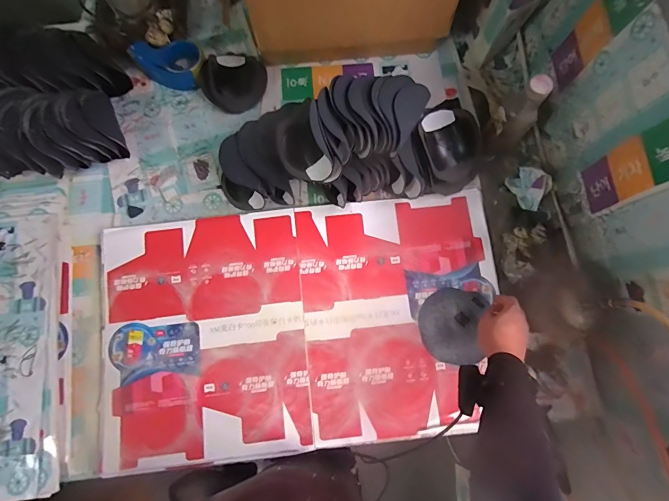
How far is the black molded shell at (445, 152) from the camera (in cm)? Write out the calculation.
Edge pixels: (443, 102), (462, 189)
Physical span: about 17.9 cm
Span in the image = sqrt((462 - 443)^2 + (189 - 102)^2) = 89 px
Focal length: about 360 px
Depth = focal length * physical span / span in the image = 360 * 17.9 / 89 = 72.4 cm
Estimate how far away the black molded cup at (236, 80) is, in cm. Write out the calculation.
Edge pixels: (197, 80), (267, 80)
Physical span: about 15.9 cm
Span in the image = 267 - 197 = 70 px
Depth = focal length * physical span / span in the image = 360 * 15.9 / 70 = 81.8 cm
